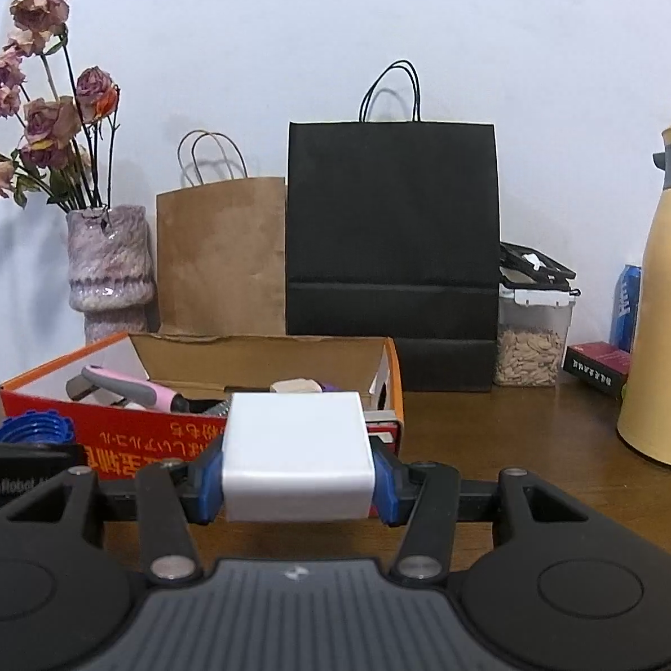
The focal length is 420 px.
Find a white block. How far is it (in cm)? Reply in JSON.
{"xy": [295, 453], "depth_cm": 12.4}
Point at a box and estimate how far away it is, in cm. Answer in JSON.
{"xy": [120, 440], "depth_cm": 27.4}
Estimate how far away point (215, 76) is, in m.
0.543
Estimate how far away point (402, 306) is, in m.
0.473
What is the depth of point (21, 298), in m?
0.709
